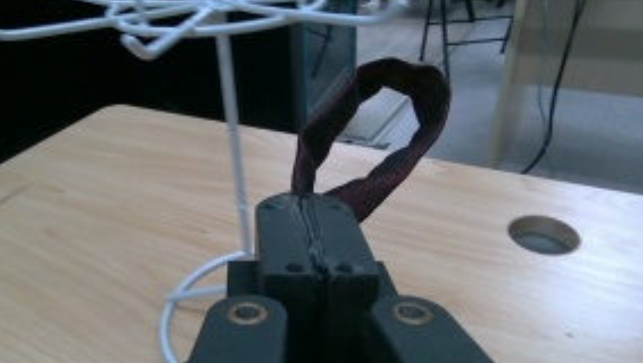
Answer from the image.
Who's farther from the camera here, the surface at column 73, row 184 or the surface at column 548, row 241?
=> the surface at column 73, row 184
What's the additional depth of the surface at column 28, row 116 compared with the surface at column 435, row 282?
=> 0.630 m
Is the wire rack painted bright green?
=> No, it's white.
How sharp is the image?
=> A bit soft and grainy.
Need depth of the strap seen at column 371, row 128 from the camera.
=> 2.022 m
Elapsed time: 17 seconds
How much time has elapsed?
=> 17 seconds
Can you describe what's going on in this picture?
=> A dark gripper is holding a loop of dark reddish fabric above a light wood-grain table. A white wire rack stands to the left, and the table has a round hole on the right. Behind the table are a grey floor and some dark metal legs.
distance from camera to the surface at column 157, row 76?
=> 1.428 m
